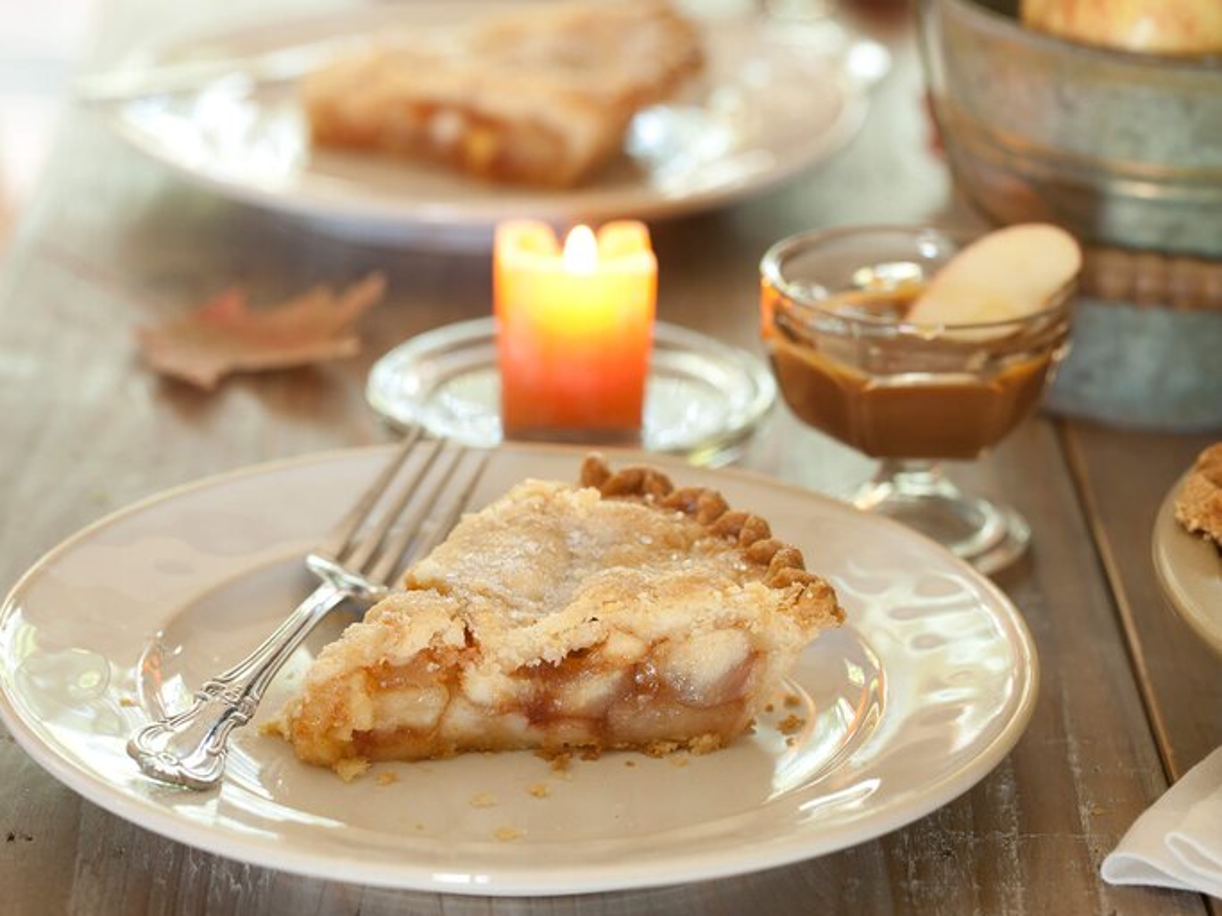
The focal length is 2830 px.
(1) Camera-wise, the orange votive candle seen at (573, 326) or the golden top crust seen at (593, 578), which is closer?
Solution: the golden top crust
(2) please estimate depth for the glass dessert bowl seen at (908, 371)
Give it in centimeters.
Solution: 72.2 cm
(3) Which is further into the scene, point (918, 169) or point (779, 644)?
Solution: point (918, 169)
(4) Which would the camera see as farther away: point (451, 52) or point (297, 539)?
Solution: point (451, 52)
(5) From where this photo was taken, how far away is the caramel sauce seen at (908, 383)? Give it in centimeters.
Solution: 72.3 cm
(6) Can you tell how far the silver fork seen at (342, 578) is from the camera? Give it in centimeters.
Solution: 67.3 cm
